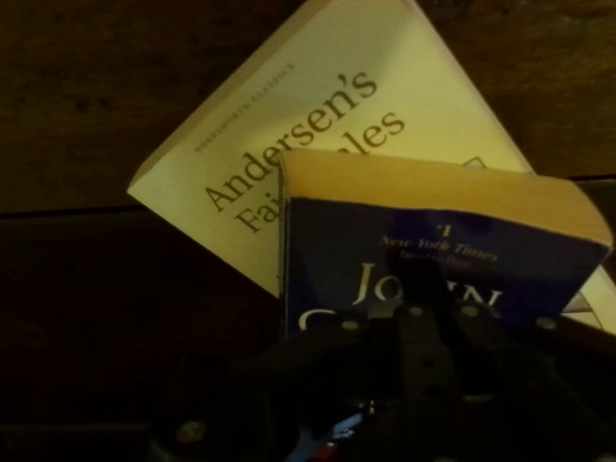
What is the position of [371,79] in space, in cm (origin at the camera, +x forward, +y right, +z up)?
(15.3, 2.1, 5.0)

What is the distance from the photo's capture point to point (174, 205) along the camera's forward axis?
19.8 centimetres

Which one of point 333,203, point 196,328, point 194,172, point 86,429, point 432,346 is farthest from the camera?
point 86,429

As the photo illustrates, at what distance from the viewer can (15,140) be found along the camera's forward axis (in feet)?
0.72

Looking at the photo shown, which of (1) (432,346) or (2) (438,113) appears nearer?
(1) (432,346)

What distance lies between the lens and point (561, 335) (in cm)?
11.1

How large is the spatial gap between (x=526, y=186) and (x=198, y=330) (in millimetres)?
214

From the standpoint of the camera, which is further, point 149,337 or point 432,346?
point 149,337

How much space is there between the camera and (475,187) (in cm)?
15.7

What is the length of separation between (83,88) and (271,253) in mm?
102

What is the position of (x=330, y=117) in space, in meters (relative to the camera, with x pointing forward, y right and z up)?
(0.164, 0.008, 0.039)

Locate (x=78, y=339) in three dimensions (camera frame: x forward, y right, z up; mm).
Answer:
(319, -151, -71)

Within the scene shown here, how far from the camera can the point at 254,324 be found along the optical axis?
28.8cm

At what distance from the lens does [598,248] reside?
0.14 meters

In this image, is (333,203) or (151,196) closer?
(333,203)

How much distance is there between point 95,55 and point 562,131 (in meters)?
0.18

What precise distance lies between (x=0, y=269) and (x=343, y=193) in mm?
231

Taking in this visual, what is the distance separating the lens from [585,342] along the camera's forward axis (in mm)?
108

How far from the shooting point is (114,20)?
0.18 m

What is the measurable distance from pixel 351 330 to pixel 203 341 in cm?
20.8

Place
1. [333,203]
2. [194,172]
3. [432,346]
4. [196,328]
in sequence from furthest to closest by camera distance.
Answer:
[196,328]
[194,172]
[333,203]
[432,346]

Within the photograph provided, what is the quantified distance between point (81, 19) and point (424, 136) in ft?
0.44

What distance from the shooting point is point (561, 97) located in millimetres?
173
